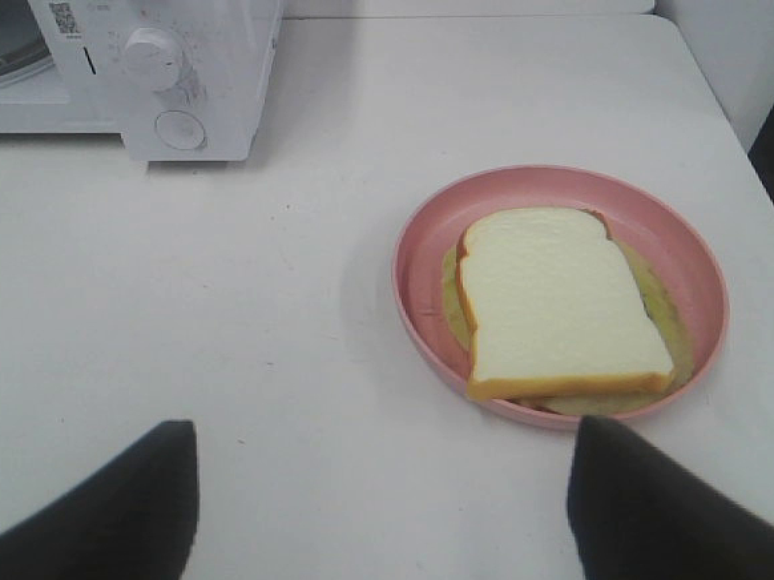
> If the gripper were to line up with the knob at pixel (154,59), would it shift left or right? Format: JSON
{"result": "left"}
> Figure out the distance from the fingertips to the round button at pixel (178,129). (Unit: centimetres) Format: JSON
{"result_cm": 43.5}
> Along the approach vector, what's the offset from the TCP to the knob at pixel (154,59)? (Unit: centimetres) Format: JSON
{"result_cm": 36.2}
